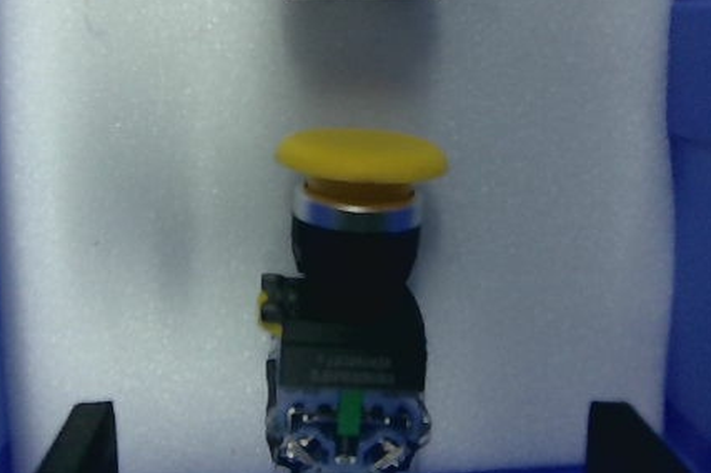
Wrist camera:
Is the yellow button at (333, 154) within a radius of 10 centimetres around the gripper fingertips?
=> yes
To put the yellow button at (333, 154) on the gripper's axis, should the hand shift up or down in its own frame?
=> up
